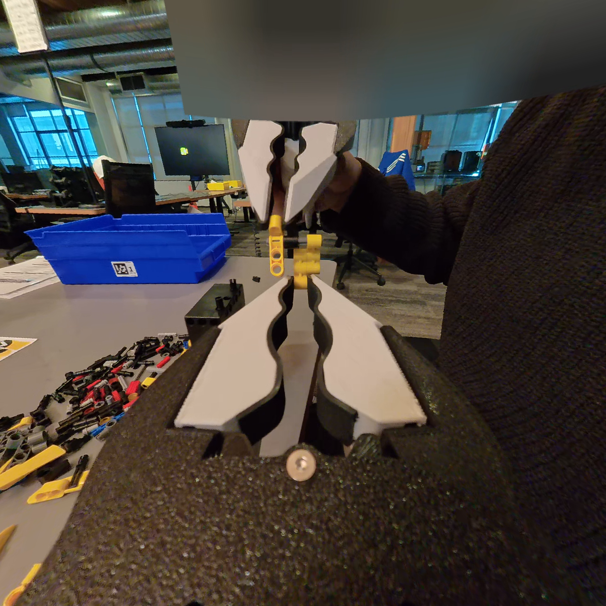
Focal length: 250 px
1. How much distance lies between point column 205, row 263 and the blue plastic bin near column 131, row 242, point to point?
123 millimetres
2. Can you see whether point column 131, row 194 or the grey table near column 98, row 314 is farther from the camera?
Point column 131, row 194
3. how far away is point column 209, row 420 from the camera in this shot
64 millimetres
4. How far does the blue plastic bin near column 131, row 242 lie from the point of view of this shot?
439 millimetres
